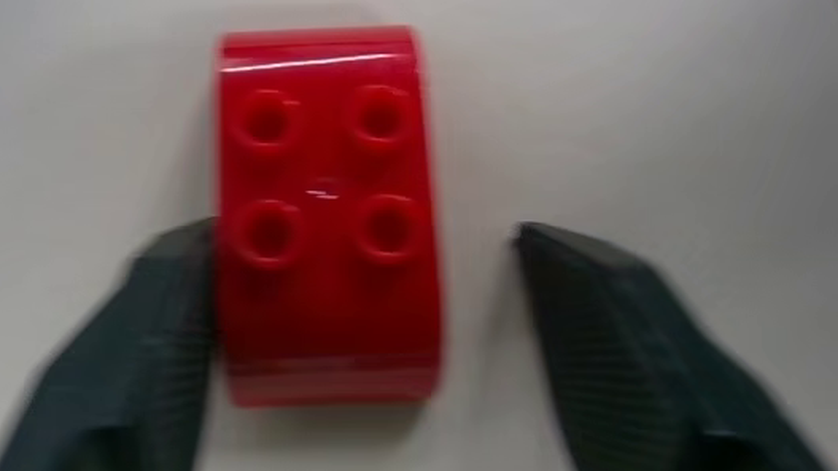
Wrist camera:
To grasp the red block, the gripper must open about 29 mm.
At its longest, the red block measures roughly 54 mm.
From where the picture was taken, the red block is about 84 mm away.
